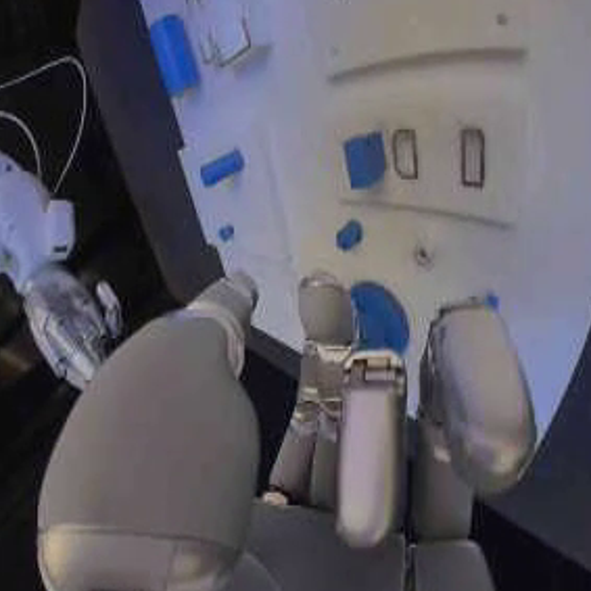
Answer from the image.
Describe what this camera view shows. A grey robotic hand reaches over a pale board that holds several blue pieces of different shapes and has some slots in it. Another robotic hand and a thin white cable are visible against a dark background on the left.
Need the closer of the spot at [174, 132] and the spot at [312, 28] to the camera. the spot at [312, 28]
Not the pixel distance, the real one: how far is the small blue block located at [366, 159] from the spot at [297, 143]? 7.2 cm
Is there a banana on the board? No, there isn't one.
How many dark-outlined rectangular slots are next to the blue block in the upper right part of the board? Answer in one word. Two
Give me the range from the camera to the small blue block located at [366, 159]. 15.0 cm
